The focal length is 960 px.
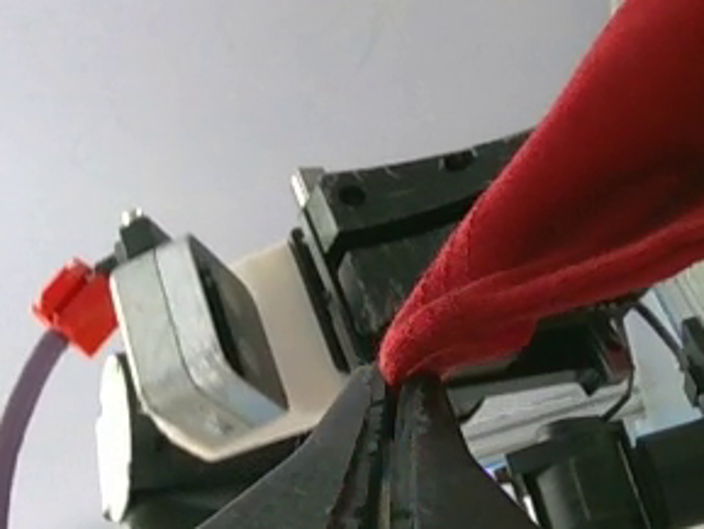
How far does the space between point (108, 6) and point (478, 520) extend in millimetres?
632

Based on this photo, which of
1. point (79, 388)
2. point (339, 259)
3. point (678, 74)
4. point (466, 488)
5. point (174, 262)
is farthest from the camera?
point (79, 388)

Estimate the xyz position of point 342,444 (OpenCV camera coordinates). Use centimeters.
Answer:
(-0.1, 2.0, 10.7)

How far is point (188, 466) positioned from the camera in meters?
0.306

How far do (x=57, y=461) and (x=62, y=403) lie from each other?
0.080 meters

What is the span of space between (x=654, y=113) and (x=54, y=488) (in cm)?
87.0

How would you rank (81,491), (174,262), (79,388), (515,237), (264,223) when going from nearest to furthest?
(515,237) → (174,262) → (264,223) → (79,388) → (81,491)

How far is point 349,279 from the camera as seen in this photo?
0.264 metres

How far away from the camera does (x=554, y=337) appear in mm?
286

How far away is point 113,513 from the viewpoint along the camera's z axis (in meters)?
0.324

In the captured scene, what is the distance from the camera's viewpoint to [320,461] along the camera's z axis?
10.2cm

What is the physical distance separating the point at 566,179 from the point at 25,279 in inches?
27.39

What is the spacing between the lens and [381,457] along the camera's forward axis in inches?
4.23

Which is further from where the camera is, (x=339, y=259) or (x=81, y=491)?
(x=81, y=491)

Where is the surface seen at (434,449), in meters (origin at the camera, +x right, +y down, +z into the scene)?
(0.009, 0.020, 0.105)

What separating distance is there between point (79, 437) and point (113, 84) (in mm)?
365

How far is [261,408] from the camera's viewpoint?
0.252m

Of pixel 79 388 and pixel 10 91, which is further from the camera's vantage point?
pixel 79 388

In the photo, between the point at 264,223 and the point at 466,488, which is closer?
the point at 466,488

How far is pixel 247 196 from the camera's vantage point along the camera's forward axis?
76.5cm

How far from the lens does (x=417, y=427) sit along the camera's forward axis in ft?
0.370

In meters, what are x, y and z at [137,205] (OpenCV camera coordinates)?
(-0.164, -0.045, 0.759)

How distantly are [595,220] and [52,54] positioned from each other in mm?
579
